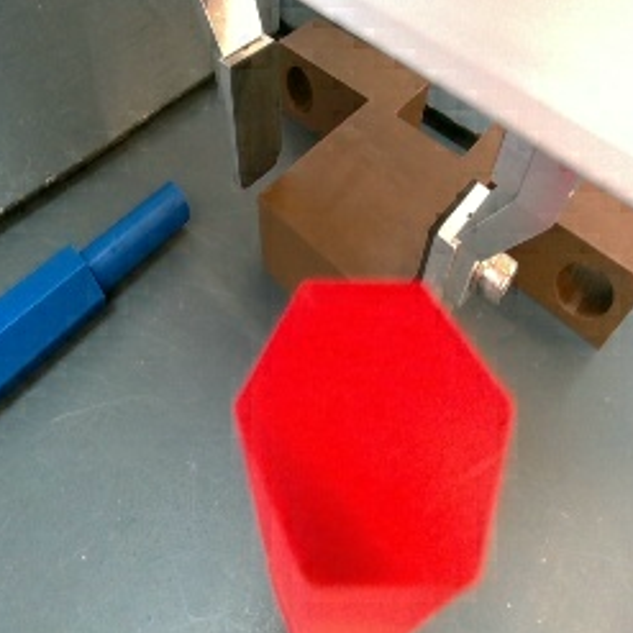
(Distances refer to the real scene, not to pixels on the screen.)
- spatial distance the spot at (172, 16) to the spot at (600, 419): 248 mm
- Distance (the spot at (577, 221), the spot at (239, 180)): 129 mm
- measured depth of the spot at (239, 180): 161 mm
- farthest of the spot at (75, 554) and the spot at (600, 419): the spot at (600, 419)
- depth reading for the spot at (244, 57): 147 mm
- depth to the spot at (172, 16): 218 mm
